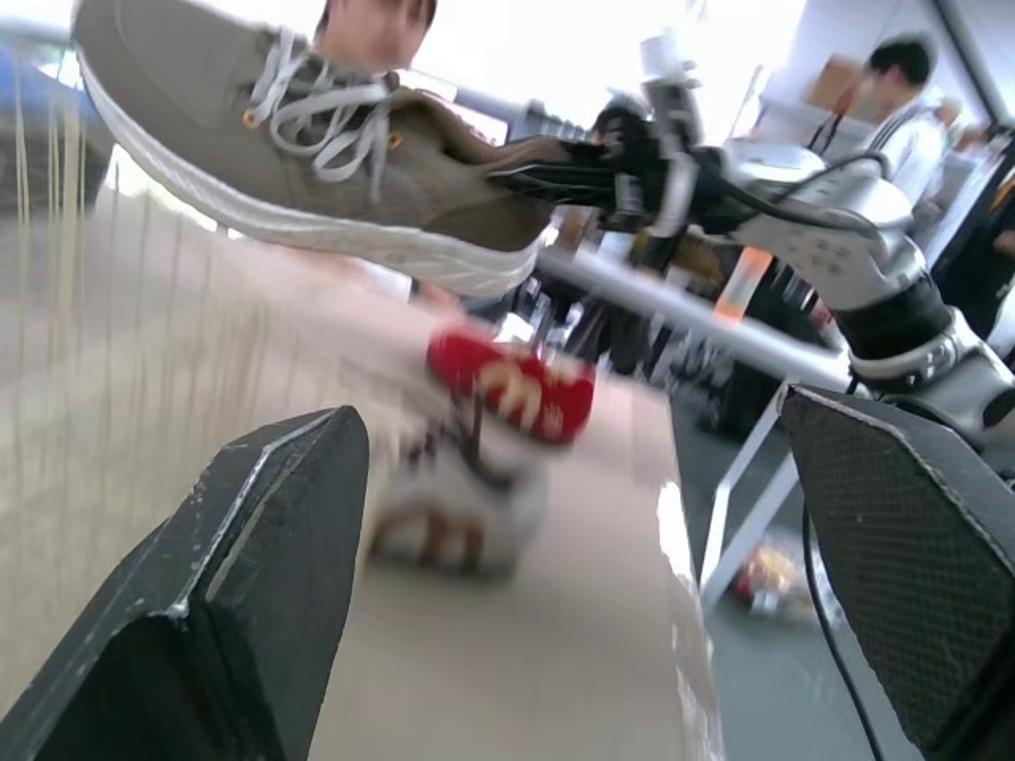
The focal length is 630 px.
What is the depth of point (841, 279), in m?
0.38
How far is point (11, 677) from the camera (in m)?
0.23
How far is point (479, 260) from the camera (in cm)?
37.9
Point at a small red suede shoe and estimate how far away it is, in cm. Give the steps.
Position in the image: (544, 397)
Endpoints: (428, 363), (590, 410)
Apparent span = sqrt((590 - 428)^2 + (410 - 363)^2) = 169 px
Real span ≈ 14.8 cm
Distance from the camera = focal length * real span / apparent span = 630 * 14.8 / 169 = 55.2 cm
